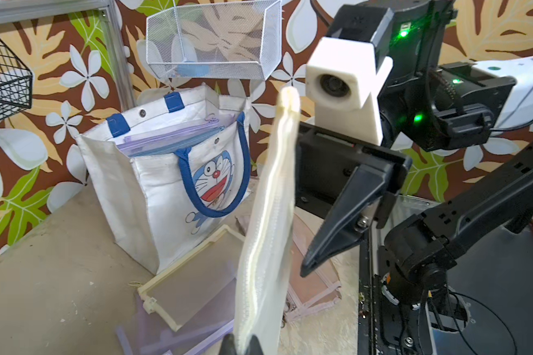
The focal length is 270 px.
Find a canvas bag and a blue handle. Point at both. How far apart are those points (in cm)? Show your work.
Canvas bag: pixel (164, 216), depth ≈ 47.1 cm
Blue handle: pixel (182, 153), depth ≈ 41.2 cm
Gap in the image plane ≈ 10.2 cm
Depth gap = 47.1 - 41.2 = 5.9 cm
Straight-line distance = √(gap in the image plane² + depth gap²) = √(10.2² + 5.9²) = 11.8 cm
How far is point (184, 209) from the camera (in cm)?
49.5
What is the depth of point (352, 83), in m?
0.152
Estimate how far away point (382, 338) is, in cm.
43.7
